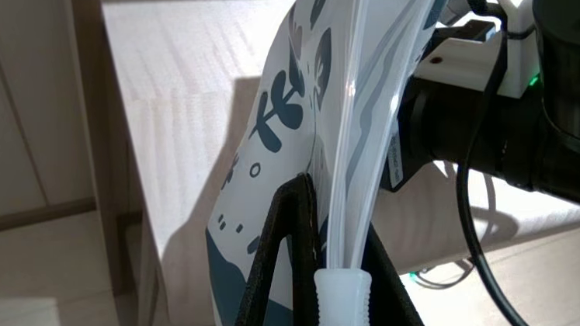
In this image, the depth of the surface at (109, 304) is roughly 973 mm.
The camera's distance to the surface at (122, 310) comes out to 969 mm.
By my estimate, the surface at (74, 134) is 817 mm from the camera.
In the depth comparison of the surface at (571, 296) and the surface at (411, 212), the closer one is the surface at (411, 212).
